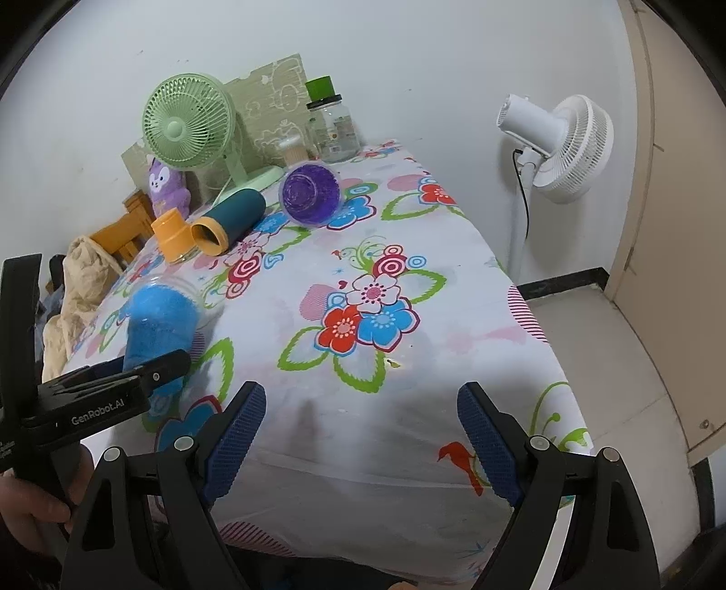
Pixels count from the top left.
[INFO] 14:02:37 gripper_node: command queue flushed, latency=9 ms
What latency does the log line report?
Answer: 9 ms
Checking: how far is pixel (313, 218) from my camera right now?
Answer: Somewhere near 31.3 centimeters.
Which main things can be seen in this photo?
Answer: There are two fans, several bottles and containers, a purple toy, a flowered cover, a chair and a black gripper.
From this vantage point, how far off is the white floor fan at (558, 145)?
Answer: 40.8 centimeters, roughly.
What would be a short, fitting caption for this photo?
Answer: Gripper over a floral-covered table
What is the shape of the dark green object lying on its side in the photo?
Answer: A cylinder
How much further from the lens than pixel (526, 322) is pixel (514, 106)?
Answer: About 24.1 centimeters.
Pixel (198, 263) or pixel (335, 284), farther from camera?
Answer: That's pixel (198, 263).
